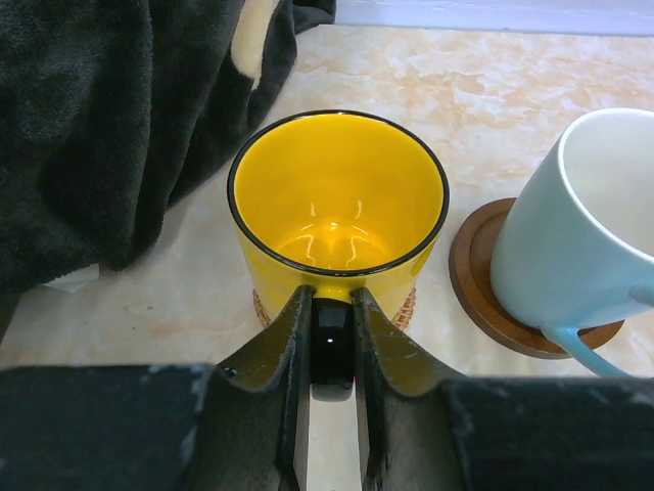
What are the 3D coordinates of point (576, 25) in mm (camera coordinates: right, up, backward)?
(254, 229, -409)

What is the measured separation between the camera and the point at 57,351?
8.79 inches

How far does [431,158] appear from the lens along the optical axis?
0.543 feet

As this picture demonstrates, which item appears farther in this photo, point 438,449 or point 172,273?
point 172,273

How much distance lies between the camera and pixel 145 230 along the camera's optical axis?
0.225m

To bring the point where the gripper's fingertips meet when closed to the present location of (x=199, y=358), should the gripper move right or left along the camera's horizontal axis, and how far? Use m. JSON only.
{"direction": "left", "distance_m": 0.076}

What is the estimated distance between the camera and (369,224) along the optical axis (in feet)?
0.704

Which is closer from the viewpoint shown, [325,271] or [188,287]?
[325,271]

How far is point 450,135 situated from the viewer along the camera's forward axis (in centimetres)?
31.9

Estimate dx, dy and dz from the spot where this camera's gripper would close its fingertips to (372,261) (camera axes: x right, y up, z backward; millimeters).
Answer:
(20, 11, -61)

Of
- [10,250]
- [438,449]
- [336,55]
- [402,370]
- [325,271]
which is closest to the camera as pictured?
[438,449]

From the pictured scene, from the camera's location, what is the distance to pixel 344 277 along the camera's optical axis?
139mm

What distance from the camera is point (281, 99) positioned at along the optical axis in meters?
0.332

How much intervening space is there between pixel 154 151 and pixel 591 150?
0.219 metres

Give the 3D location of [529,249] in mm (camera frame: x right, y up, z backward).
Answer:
(93, -1, -187)

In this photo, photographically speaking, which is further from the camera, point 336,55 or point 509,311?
point 336,55

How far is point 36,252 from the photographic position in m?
0.181

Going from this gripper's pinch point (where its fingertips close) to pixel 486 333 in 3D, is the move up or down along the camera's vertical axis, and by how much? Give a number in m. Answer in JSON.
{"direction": "down", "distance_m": 0.033}

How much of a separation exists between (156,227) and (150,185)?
2.7 centimetres

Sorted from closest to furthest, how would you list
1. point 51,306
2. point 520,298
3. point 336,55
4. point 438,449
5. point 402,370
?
point 438,449, point 402,370, point 520,298, point 51,306, point 336,55

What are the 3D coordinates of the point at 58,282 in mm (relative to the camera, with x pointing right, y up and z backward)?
(-161, -22, -233)

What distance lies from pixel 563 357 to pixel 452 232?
0.329 feet

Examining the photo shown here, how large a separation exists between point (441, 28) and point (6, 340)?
43.9 centimetres

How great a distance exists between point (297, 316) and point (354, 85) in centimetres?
28.4

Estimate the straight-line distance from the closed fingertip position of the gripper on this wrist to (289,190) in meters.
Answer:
0.069

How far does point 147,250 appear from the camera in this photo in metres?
0.234

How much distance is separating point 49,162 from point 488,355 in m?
0.243
